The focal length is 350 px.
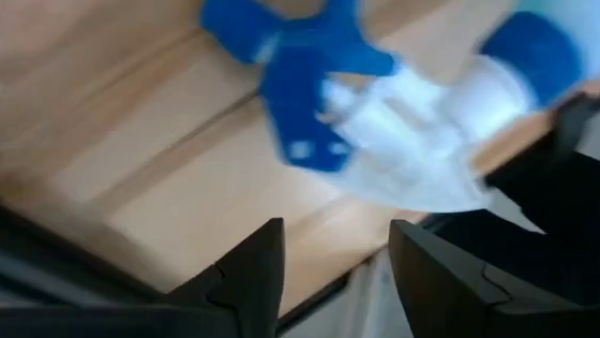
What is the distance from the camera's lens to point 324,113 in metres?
0.111

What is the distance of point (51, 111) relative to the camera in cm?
11.1

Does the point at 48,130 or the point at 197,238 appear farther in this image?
the point at 197,238

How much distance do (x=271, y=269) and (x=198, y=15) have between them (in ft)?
0.272

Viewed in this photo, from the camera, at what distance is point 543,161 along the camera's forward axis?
245 millimetres

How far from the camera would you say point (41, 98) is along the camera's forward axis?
0.355 ft

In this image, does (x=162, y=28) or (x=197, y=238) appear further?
(x=197, y=238)

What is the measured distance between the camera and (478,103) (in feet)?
0.372

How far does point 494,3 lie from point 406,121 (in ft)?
0.280

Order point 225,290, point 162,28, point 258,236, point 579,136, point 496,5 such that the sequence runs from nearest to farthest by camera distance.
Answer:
1. point 225,290
2. point 258,236
3. point 162,28
4. point 496,5
5. point 579,136

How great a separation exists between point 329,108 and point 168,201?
0.082 m

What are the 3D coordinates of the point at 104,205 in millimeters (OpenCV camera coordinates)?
(-77, 14, 138)

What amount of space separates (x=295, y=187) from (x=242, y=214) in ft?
0.094

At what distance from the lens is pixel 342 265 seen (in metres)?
0.232

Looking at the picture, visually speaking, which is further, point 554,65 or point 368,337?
point 368,337

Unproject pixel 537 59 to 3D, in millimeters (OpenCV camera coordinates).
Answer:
(74, -34, 105)

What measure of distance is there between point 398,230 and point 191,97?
0.277ft

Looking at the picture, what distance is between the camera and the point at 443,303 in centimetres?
7.2

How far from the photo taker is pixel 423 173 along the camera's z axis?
0.419 feet

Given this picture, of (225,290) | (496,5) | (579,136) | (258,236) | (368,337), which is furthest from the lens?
(579,136)

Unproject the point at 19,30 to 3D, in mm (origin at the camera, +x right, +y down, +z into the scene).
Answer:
(-77, -38, 97)

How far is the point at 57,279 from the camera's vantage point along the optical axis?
13.4 centimetres

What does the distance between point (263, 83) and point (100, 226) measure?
0.092 meters
